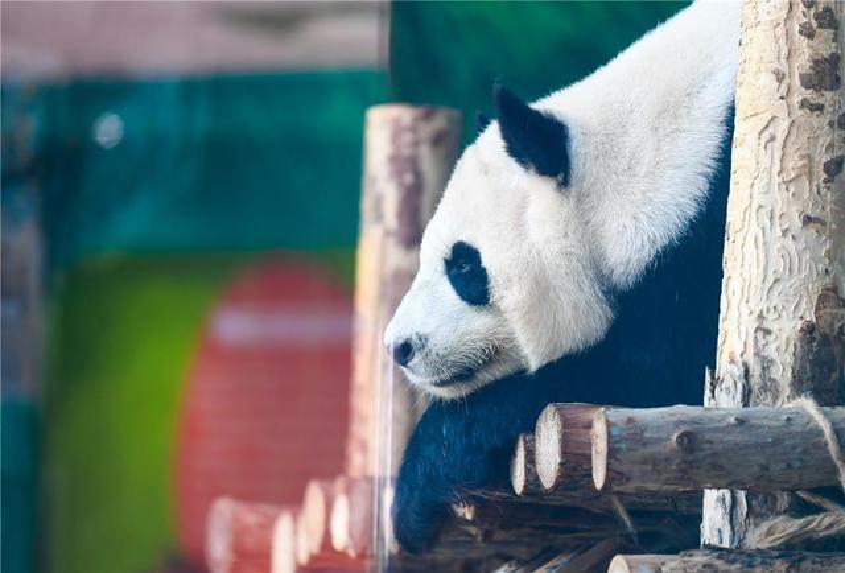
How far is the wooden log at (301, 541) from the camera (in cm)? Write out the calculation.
Endpoints: (300, 510), (305, 566)
Actual size ~ 6.7 cm
Apparent size = sqrt((305 - 300)**2 + (566 - 510)**2) = 56 px
Focal length ~ 5430 px
Depth = focal length * actual size / apparent size = 5430 * 6.7 / 56 = 649.7 cm
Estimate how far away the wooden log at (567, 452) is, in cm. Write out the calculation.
Endpoints: (566, 403), (566, 491)
Actual size ~ 9.4 cm
Apparent size = 491 - 403 = 88 px
Depth = focal length * actual size / apparent size = 5430 * 9.4 / 88 = 580.0 cm
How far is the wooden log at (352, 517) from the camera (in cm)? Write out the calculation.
Endpoints: (354, 478), (351, 557)
Actual size ~ 9.3 cm
Apparent size = sqrt((354 - 351)**2 + (557 - 478)**2) = 79 px
Depth = focal length * actual size / apparent size = 5430 * 9.3 / 79 = 639.2 cm
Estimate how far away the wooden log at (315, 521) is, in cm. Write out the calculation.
Endpoints: (318, 479), (308, 562)
Actual size ~ 10.0 cm
Apparent size = sqrt((318 - 308)**2 + (562 - 479)**2) = 84 px
Depth = focal length * actual size / apparent size = 5430 * 10.0 / 84 = 646.4 cm
